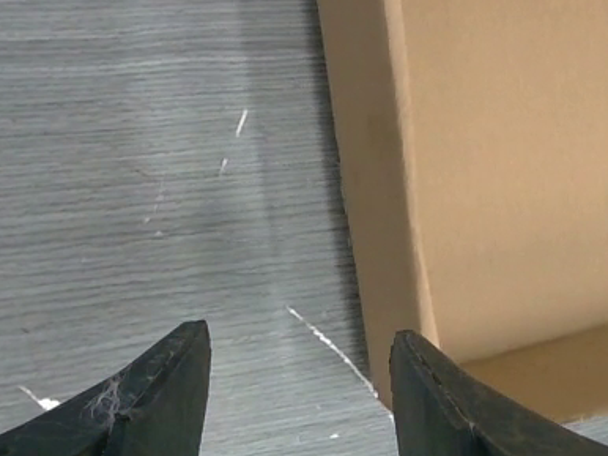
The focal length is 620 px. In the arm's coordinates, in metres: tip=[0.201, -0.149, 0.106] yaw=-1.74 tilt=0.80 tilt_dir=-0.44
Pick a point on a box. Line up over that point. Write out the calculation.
Box: at (566, 70)
Going straight down, the gripper lands at: (229, 276)
Offset right in the picture ≈ 0.145 m
Offset up in the picture ≈ 0.087 m
Picture right, in the arm's axes = (cos(yaw), sin(yaw)) = (cos(-1.74), sin(-1.74)) = (-0.168, -0.986)
Picture up, in the arm's axes = (-sin(yaw), cos(yaw)) = (0.986, -0.168)
Move = offset right * picture right + offset up * picture up = 0.145 * (-0.168, -0.986) + 0.087 * (0.986, -0.168) = (0.061, -0.158) m
New position = tip + move = (0.201, -0.149) + (0.061, -0.158) = (0.262, -0.307) m
Distance to move = sqrt(0.061^2 + (-0.158)^2) = 0.169 m
Already lined up (within 0.02 m)? 0.169 >= 0.02, so no
